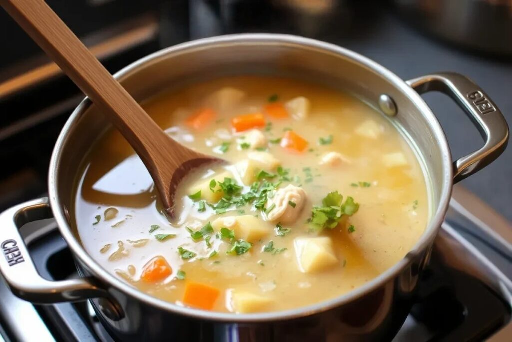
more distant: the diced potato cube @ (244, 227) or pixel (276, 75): pixel (276, 75)
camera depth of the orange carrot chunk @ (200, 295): 48.8 cm
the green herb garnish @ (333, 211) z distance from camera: 52.3 cm
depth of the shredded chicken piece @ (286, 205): 51.9 cm
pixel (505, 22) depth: 70.1 cm
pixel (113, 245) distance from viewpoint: 52.1 cm
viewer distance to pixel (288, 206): 52.0 cm
